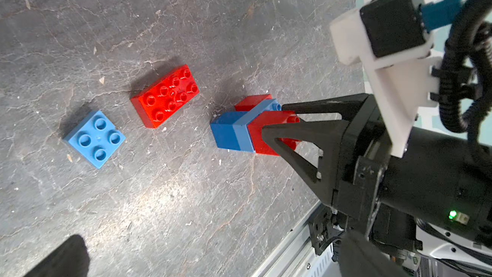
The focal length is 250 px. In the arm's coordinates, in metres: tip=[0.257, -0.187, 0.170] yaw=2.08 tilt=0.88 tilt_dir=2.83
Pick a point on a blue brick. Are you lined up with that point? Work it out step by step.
Blue brick: pixel (94, 138)
Where the gripper would land if lowered vertically: (88, 185)
Error right in the image ≈ -0.002 m
Error up in the image ≈ 0.037 m
Image right, in the arm's axes = (cos(yaw), sin(yaw)) = (cos(2.08), sin(2.08)) = (-0.487, 0.873)
Image up, in the arm's axes = (-sin(yaw), cos(yaw)) = (-0.873, -0.487)
Move = error right × image right + error up × image up = -0.002 × (-0.487, 0.873) + 0.037 × (-0.873, -0.487) = (-0.031, -0.020) m
Target = tip + move = (0.257, -0.187) + (-0.031, -0.020) = (0.226, -0.207) m
Length of the move = √((-0.031)² + (-0.020)²) = 0.037 m
Lined up (within 0.02 m)? 0.037 ≥ 0.02, so no
